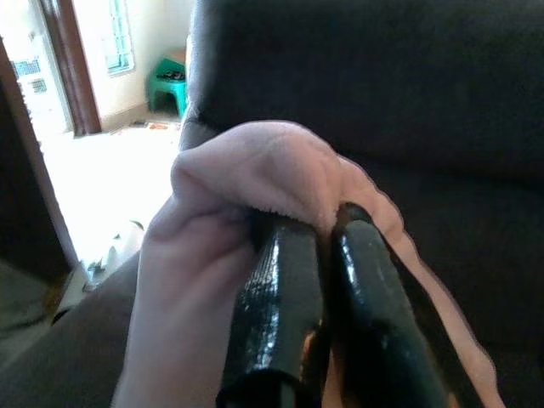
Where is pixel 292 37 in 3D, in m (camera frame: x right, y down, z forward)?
(0.025, -0.175, 0.368)

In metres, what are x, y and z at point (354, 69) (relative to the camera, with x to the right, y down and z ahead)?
(0.090, -0.141, 0.367)

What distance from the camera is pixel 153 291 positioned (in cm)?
9.8

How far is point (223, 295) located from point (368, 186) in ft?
0.188

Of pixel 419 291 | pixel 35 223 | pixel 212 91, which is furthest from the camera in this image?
pixel 35 223

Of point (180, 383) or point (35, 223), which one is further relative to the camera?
point (35, 223)

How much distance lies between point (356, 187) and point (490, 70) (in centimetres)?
33.7

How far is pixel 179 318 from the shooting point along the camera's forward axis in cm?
9.3

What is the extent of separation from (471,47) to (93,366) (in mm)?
504

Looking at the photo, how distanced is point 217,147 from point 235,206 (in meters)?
0.016

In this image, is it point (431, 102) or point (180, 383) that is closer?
point (180, 383)

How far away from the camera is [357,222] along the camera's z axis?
0.073 metres

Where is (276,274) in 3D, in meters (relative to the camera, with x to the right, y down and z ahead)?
(0.001, 0.013, 0.060)

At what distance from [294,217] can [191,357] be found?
46 mm

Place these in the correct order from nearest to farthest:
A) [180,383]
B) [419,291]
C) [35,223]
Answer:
1. [419,291]
2. [180,383]
3. [35,223]

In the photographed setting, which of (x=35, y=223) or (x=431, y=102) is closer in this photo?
(x=431, y=102)

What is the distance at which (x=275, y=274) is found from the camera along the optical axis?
0.197 feet

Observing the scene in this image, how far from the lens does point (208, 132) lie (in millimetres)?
475

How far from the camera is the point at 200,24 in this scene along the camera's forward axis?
0.416 meters

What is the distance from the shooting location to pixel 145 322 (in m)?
0.095

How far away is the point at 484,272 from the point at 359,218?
0.367 metres

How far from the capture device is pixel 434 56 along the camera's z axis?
34.9 centimetres

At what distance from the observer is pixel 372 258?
63 millimetres
